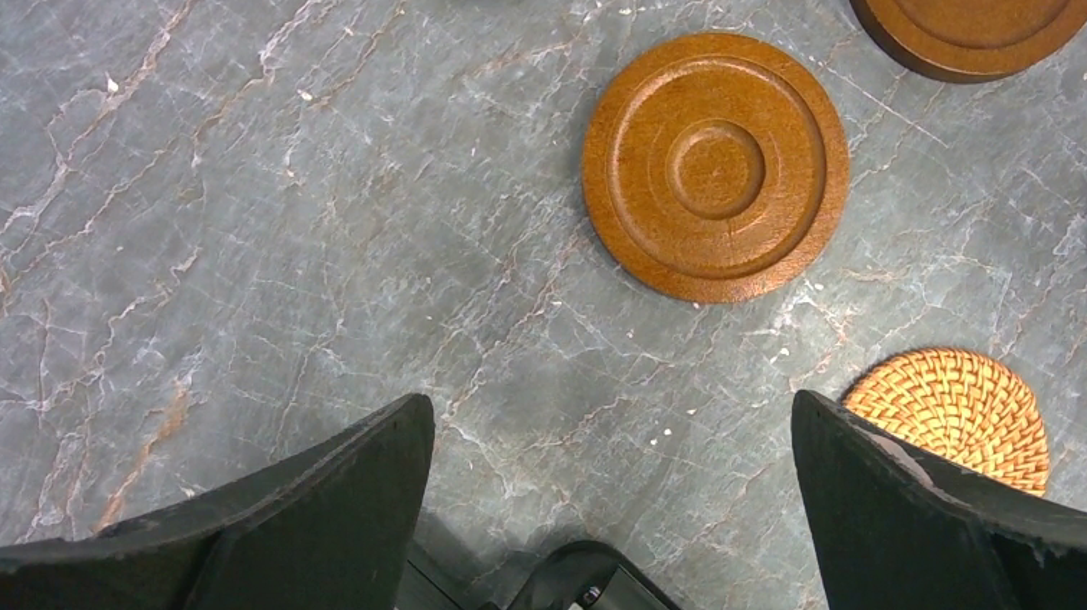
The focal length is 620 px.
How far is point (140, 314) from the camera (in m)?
0.26
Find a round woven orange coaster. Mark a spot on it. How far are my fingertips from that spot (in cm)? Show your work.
Where the fingertips would meet: at (609, 407), depth ≈ 14.9 cm
Round woven orange coaster: at (945, 399), depth ≈ 26.5 cm
Forward = object depth − fingertip depth = 26.5 − 14.9 = 11.6 cm
Right of the fingertips ≈ 14.2 cm
Down from the fingertips ≈ 1.1 cm
Distance = √(forward² + right² + down²) = √(11.6² + 14.2² + 1.1²) = 18.4 cm
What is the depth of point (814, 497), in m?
0.13
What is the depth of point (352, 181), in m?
0.26
